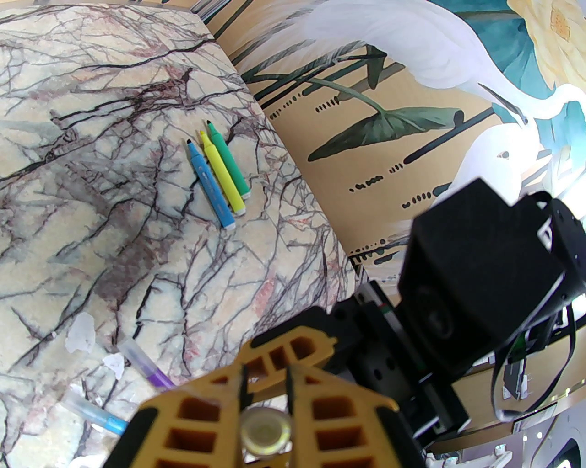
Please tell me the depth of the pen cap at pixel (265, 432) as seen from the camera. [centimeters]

Roughly 6.7 cm

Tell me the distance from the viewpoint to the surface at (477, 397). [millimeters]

Roughly 2118 mm

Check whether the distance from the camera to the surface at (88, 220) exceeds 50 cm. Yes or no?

No

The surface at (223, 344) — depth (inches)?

Roughly 11.8 in

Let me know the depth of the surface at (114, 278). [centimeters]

Roughly 23.2 cm

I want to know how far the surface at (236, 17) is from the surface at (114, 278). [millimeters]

Roughly 606 mm

